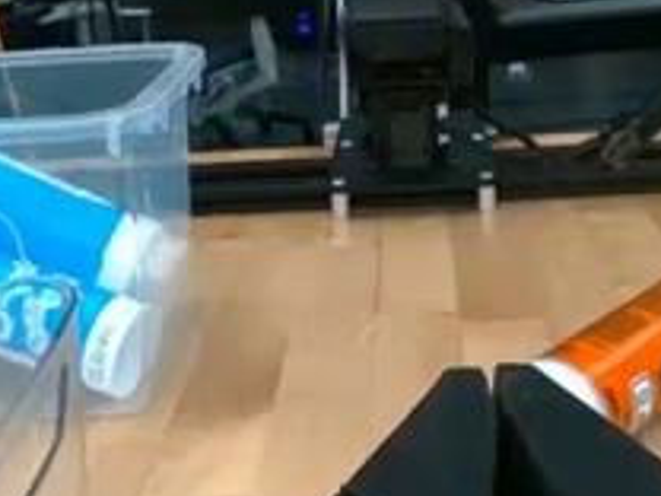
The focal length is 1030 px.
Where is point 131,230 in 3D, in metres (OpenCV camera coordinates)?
(-0.100, -0.009, 0.533)

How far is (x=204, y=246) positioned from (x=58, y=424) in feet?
0.860

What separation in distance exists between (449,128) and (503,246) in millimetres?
149

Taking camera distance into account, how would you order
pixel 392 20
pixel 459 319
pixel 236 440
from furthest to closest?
pixel 392 20 → pixel 459 319 → pixel 236 440

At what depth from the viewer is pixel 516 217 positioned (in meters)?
0.744

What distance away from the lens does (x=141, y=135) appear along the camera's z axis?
49.4 cm

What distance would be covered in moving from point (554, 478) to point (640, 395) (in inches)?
14.69

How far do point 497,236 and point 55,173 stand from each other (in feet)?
1.068

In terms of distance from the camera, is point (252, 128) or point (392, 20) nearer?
point (392, 20)

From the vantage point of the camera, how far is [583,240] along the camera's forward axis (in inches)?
27.20

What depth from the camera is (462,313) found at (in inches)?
23.38

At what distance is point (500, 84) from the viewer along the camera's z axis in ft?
4.117

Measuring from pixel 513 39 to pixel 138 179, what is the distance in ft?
2.664

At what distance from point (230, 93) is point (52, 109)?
0.576 m

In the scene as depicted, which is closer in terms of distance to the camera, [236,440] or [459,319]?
[236,440]

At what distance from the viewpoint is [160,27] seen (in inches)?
45.01

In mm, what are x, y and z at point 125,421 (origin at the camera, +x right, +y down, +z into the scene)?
(-99, 84, 512)

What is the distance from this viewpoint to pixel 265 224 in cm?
77.1

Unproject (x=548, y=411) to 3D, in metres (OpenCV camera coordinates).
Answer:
(0.020, 0.015, 0.092)

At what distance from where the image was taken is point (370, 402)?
507 mm

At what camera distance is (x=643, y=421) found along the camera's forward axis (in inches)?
17.24

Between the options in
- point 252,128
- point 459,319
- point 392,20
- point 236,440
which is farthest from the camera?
point 252,128
